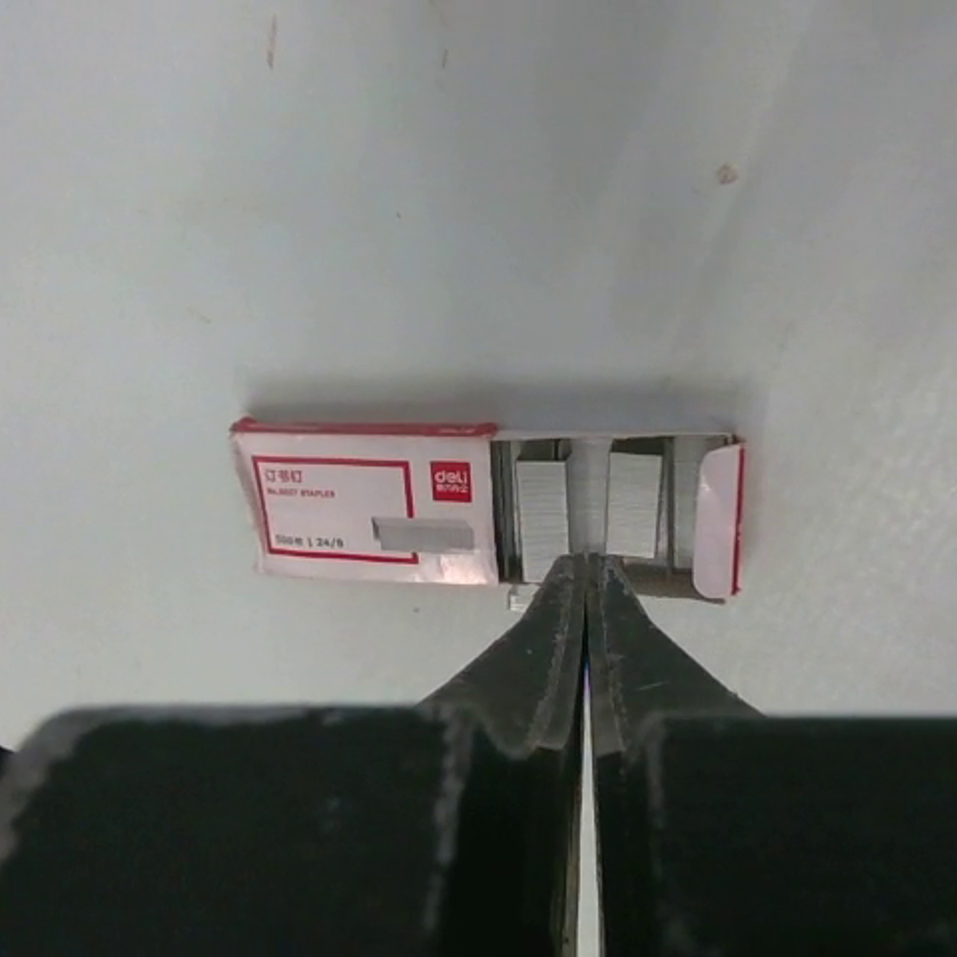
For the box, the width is 39 mm.
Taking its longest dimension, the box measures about 123 mm.
